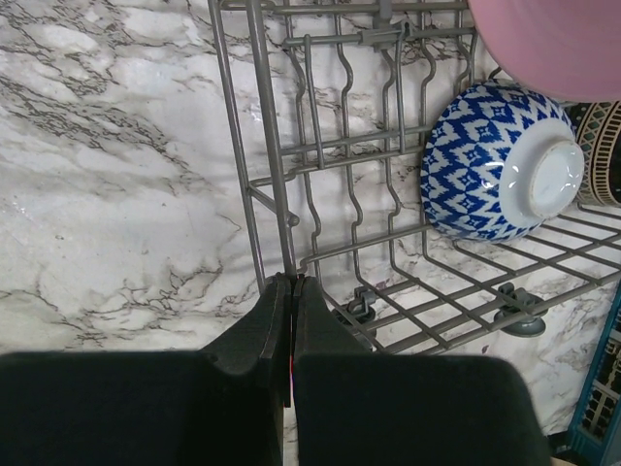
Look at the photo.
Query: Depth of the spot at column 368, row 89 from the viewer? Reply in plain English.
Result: In this image, the depth of the spot at column 368, row 89 is roughly 0.233 m.
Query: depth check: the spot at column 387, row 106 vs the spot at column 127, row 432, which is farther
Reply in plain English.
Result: Ranking the spot at column 387, row 106 and the spot at column 127, row 432 by depth, the farther comes out as the spot at column 387, row 106.
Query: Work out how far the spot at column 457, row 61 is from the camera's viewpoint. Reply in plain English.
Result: The camera sees the spot at column 457, row 61 at a depth of 0.252 m.
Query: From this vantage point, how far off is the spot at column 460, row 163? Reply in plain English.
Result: Along the camera's viewing axis, the spot at column 460, row 163 is 0.226 m out.
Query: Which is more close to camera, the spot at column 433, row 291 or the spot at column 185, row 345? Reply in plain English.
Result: In the depth comparison of the spot at column 433, row 291 and the spot at column 185, row 345, the closer one is the spot at column 185, row 345.
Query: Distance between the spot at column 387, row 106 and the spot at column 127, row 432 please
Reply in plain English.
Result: The actual distance between the spot at column 387, row 106 and the spot at column 127, row 432 is close to 0.240 m.
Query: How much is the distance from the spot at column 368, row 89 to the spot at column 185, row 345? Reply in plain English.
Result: The real-world distance between the spot at column 368, row 89 and the spot at column 185, row 345 is approximately 0.196 m.
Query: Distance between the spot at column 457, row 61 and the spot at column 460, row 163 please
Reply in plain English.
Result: The spot at column 460, row 163 lies at a distance from the spot at column 457, row 61 of about 0.078 m.
